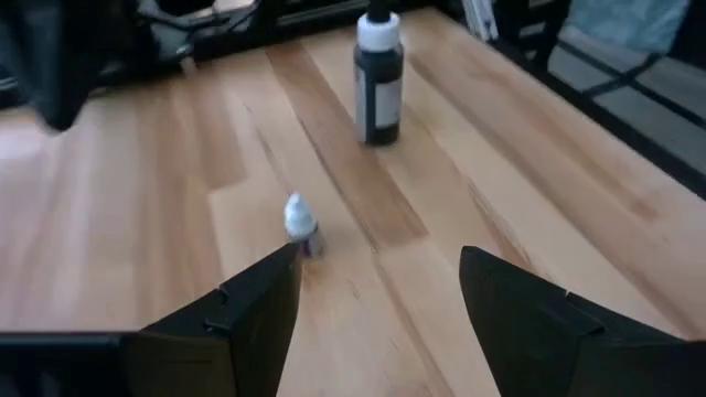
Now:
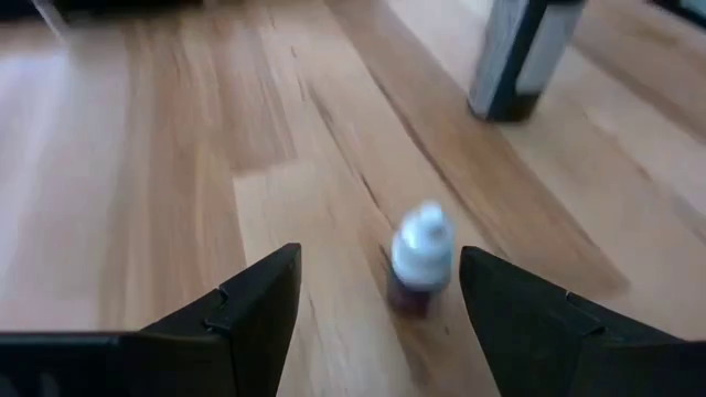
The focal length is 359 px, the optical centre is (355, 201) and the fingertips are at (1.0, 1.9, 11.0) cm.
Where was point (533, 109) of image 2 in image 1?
[397, 136]
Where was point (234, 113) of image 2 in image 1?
[208, 151]
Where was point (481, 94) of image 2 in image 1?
[360, 129]
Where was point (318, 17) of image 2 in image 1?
[265, 79]
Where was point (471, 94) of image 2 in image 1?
[357, 128]
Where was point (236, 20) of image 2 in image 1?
[209, 84]
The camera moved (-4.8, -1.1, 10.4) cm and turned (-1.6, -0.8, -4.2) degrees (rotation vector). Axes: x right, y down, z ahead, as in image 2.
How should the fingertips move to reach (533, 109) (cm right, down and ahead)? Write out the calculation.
Same point in image 1: (397, 136)
Lens distortion: small
With the camera's turn undone = (397, 136) rotated by (1.6, 0.8, 4.2) degrees = (407, 129)
Disparity in x = 407 − 533 = -126 px
Pixels from centre = 407 − 355 = 52 px
Depth = (focal length × move right − pixels from centre × move ahead) / disparity = (359 × (-4.8) − 52 × 10.4) / (-126) = (-1723.2 − 540.8) / (-126) = -2264 / (-126) = 18.0 cm
Right of the camera = (x − centre x) × depth / focal length = (533 − 355) × 18.0 / 359 = 8.9 cm
Down from the camera = (y − centre y) × depth / focal length = (109 − 201) × 18.0 / 359 = -4.6 cm
Offset = (right, down, depth) − fingertips = (8.9, -4.6, 18.0) − (1.0, 1.9, 11.0) = (7.9, -6.5, 7.0) cm
Between the fingers? no
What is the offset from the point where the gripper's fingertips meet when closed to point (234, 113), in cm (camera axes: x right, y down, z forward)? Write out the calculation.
Same point in image 1: (208, 151)
Lens distortion: small
With the camera's turn undone = (208, 151) rotated by (1.6, 0.8, 4.2) degrees = (218, 131)
Disparity in y = 131 − 113 = 18 px
Pixels from centre = 131 − 201 = -70 px
Depth = (focal length × move down − pixels from centre × move ahead) / disparity = (359 × (-1.1) − (-70) × 10.4) / 18 = (-394.9 − (-728)) / 18 = 333.1 / 18 = 18.5 cm
Right of the camera = (x − centre x) × depth / focal length = (234 − 355) × 18.5 / 359 = -6.2 cm
Down from the camera = (y − centre y) × depth / focal length = (113 − 201) × 18.5 / 359 = -4.5 cm
Offset = (right, down, depth) − fingertips = (-6.2, -4.5, 18.5) − (1.0, 1.9, 11.0) = (-7.2, -6.4, 7.5) cm
Between the fingers? no
